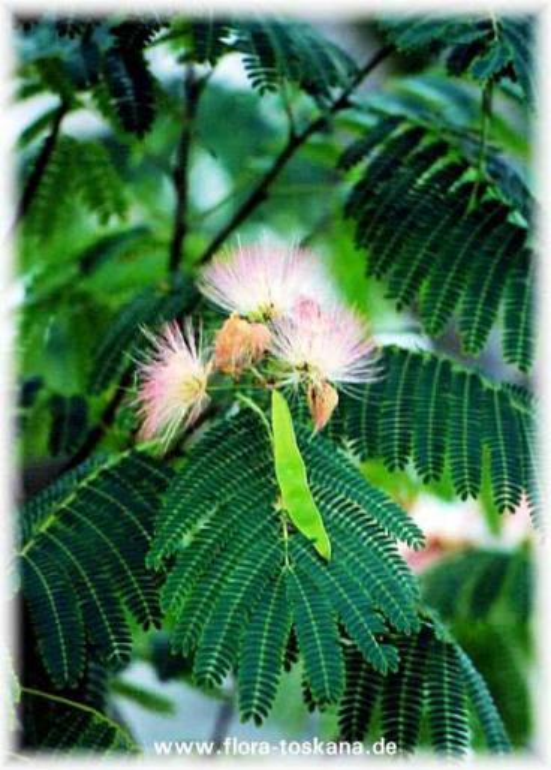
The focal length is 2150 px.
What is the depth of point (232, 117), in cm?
145.6
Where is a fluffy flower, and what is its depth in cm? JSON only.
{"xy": [262, 280], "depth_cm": 90.2}
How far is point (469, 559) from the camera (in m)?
1.39
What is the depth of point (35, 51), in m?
1.13
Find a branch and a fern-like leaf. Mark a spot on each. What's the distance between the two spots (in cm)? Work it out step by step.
Branch: pixel (291, 152), depth ≈ 114.9 cm
Fern-like leaf: pixel (439, 231), depth ≈ 104.9 cm
Offset in the image plane ≈ 8.7 cm
Depth offset = 114.9 - 104.9 = 10.0 cm
Straight-line distance = √(offset in the image plane² + depth offset²) = √(8.7² + 10.0²) = 13.3 cm
